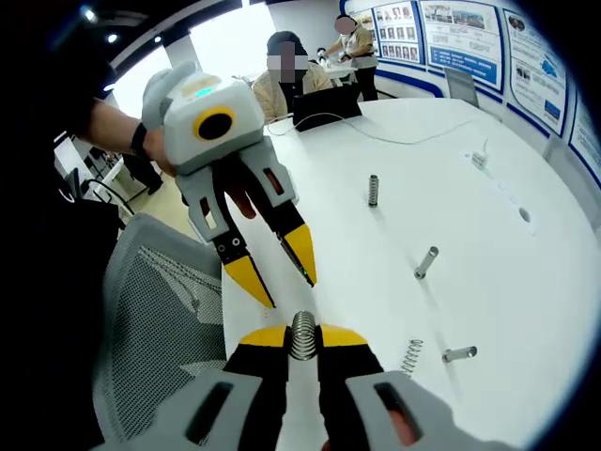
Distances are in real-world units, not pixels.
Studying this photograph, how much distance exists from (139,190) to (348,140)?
11.969 ft

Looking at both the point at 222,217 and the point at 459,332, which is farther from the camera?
the point at 459,332

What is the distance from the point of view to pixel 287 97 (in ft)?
2.519

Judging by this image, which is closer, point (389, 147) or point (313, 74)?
point (389, 147)

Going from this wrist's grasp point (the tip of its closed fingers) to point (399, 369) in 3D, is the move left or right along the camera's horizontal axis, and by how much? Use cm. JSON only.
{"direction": "right", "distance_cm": 10.1}

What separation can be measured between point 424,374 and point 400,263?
150 millimetres

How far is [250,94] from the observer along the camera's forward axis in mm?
99

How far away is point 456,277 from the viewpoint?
20.4 cm

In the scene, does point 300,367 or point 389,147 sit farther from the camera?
point 389,147

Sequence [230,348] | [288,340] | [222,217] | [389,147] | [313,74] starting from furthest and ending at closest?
1. [313,74]
2. [389,147]
3. [230,348]
4. [222,217]
5. [288,340]

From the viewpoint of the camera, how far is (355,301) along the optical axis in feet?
0.738

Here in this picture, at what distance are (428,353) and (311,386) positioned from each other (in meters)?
0.139

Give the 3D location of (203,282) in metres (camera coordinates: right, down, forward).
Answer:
(-0.165, 0.081, 0.286)

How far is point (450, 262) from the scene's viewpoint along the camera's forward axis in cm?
22.0

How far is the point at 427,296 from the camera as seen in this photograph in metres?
0.203

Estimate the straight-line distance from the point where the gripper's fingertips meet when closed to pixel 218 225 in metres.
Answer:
0.096

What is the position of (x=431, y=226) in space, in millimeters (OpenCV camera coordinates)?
(197, -9, 261)

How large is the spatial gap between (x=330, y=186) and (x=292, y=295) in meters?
0.213

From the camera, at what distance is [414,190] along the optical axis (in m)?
0.312

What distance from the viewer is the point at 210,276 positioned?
303mm

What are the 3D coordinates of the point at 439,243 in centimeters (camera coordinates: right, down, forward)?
(19.7, 1.6, 24.1)

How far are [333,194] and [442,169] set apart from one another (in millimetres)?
252

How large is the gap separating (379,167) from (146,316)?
473 mm

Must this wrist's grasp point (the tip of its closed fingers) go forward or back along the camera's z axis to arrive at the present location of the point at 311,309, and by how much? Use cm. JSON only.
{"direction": "forward", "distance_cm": 10.5}

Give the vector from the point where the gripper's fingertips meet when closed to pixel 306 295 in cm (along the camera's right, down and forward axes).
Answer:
(-0.1, 1.8, 11.8)

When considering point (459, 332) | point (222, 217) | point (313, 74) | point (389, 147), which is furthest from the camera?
point (313, 74)

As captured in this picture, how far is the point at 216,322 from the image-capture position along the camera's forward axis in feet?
0.875
